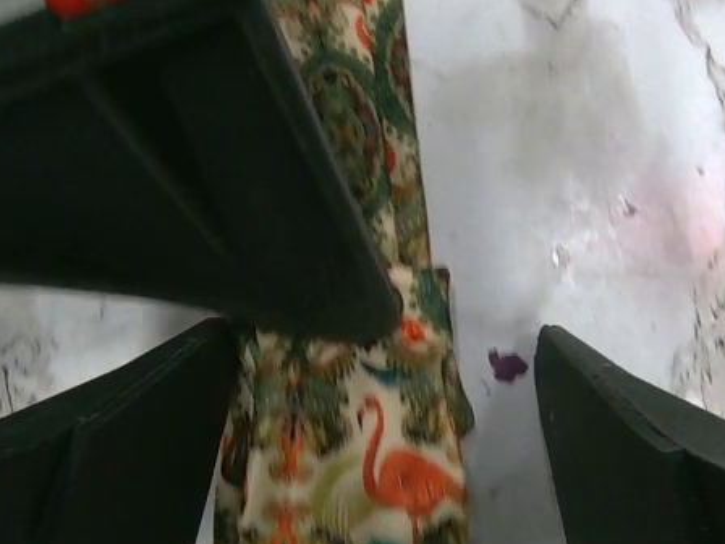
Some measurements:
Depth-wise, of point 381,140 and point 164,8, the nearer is point 164,8.
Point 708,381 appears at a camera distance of 5.8 inches.
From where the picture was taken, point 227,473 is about 5.3 inches away.
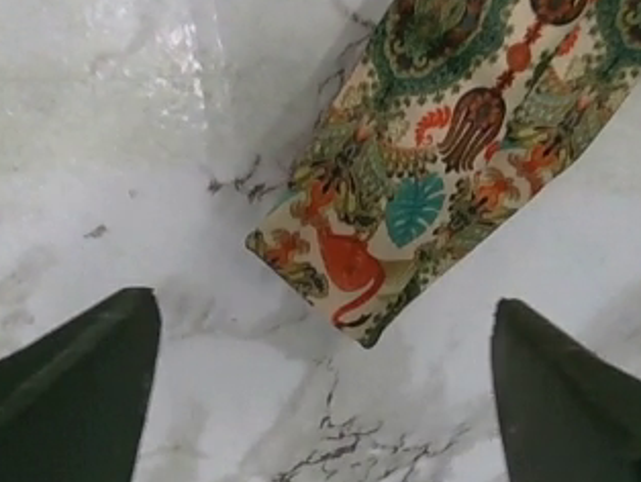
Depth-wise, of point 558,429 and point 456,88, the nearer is point 558,429.
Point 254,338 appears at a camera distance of 8.4 inches.
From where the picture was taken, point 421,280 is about 7.0 inches away.
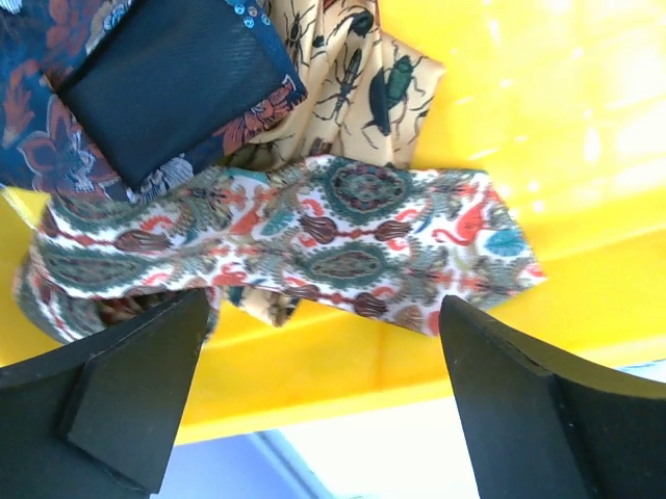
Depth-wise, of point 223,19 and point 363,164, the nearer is point 223,19.
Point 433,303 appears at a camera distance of 7.2 inches.
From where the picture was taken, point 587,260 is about 6.8 inches away.
